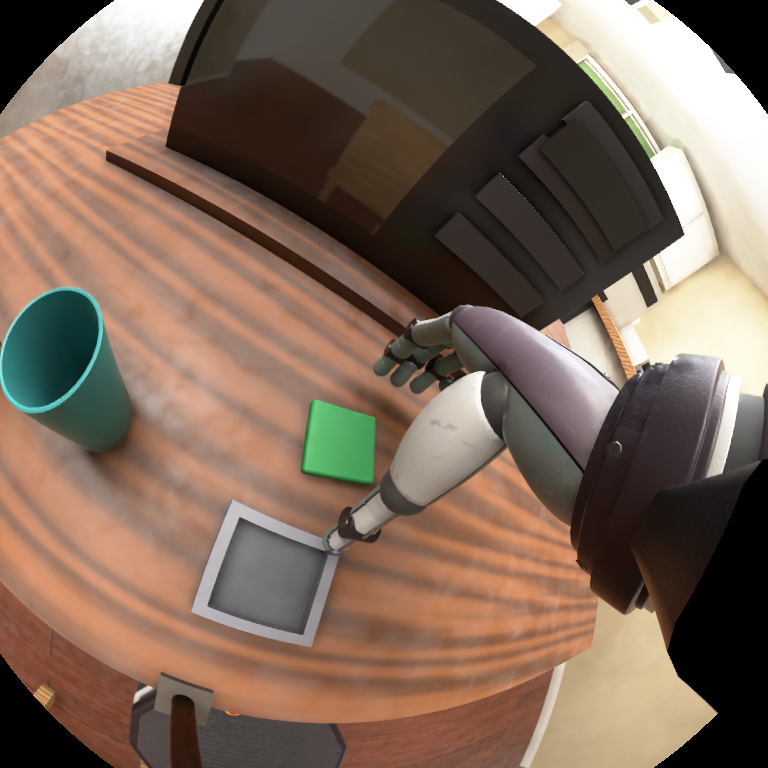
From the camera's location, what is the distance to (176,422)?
15.2 centimetres

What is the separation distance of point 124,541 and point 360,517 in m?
0.151

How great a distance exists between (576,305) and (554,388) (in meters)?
0.300

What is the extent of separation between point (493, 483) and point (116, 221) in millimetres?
512

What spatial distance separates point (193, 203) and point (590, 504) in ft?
1.241

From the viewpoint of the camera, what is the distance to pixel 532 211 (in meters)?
0.207

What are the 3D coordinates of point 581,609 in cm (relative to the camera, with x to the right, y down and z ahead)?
(37.6, 43.0, 32.0)

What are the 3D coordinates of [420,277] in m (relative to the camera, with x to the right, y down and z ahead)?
(0.042, -0.124, 0.312)

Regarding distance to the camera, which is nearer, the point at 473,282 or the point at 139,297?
the point at 139,297

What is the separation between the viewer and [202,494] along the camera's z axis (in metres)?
0.145

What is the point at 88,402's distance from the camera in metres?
0.072

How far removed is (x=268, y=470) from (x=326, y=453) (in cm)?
4.4

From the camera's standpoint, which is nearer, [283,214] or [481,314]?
[481,314]

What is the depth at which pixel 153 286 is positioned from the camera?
0.171 m

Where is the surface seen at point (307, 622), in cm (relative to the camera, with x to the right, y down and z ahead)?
(-4.9, 15.4, 13.2)

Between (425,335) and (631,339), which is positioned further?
(631,339)

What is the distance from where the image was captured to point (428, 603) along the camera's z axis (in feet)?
0.639

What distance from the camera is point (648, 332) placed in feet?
6.399

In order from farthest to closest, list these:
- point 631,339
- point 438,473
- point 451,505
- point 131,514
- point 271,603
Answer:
point 631,339
point 451,505
point 271,603
point 131,514
point 438,473

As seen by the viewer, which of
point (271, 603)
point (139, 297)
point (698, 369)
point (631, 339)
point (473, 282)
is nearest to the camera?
point (698, 369)

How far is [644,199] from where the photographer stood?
0.478 ft

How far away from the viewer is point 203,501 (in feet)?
0.471

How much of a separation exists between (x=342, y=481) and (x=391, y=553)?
0.240ft
